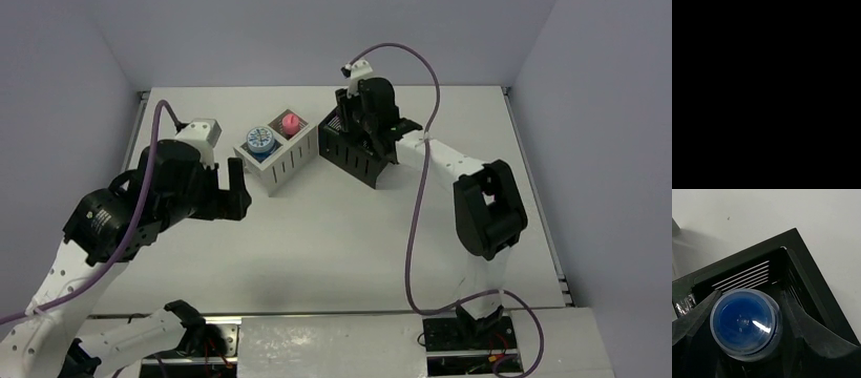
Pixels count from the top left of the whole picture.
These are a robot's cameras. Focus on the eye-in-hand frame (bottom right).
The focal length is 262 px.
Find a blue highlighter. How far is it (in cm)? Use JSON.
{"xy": [745, 322], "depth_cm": 11.3}
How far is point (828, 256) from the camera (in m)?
0.33
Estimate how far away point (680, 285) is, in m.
0.19
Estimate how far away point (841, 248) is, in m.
0.33
